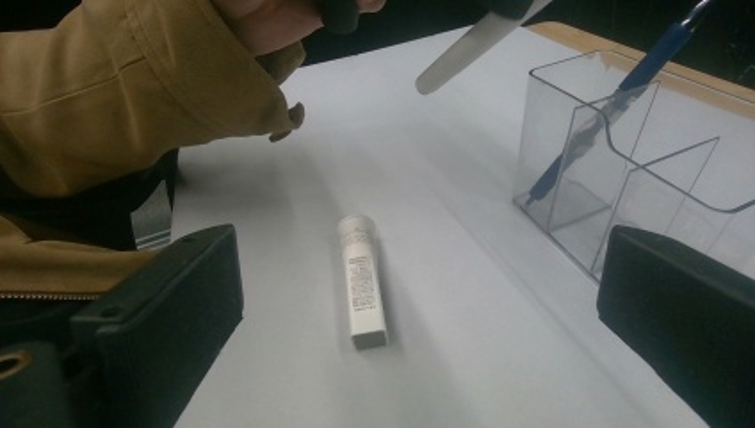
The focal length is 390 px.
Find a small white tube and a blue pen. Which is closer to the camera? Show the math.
Small white tube: pixel (355, 227), depth ≈ 25.9 cm
Blue pen: pixel (677, 34), depth ≈ 19.9 cm
Compare the depths: 19.9 < 25.9
Closer to the camera: blue pen
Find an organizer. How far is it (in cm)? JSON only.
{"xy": [625, 181], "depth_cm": 19.0}
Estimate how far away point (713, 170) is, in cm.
20.3
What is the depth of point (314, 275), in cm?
26.4
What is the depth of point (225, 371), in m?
0.22
